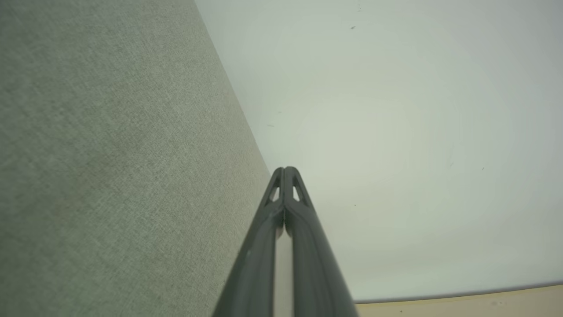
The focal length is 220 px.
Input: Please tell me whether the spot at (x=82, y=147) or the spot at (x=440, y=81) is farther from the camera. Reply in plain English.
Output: Comparing the spot at (x=440, y=81) and the spot at (x=82, y=147), the more distant object is the spot at (x=440, y=81).
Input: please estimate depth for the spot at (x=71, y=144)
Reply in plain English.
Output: In this image, the depth of the spot at (x=71, y=144) is roughly 4.9 inches.
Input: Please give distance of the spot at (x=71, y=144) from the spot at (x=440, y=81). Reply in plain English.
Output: As the crow flies, the spot at (x=71, y=144) to the spot at (x=440, y=81) is 24.0 inches.
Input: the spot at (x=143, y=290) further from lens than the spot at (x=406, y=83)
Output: no
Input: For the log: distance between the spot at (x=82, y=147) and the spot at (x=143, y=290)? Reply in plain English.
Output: Straight-line distance, the spot at (x=82, y=147) to the spot at (x=143, y=290): 4.4 inches.
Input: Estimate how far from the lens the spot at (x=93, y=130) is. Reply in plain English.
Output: The depth of the spot at (x=93, y=130) is 5.5 inches.
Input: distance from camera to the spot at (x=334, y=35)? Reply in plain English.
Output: The distance between the lens and the spot at (x=334, y=35) is 18.0 inches.
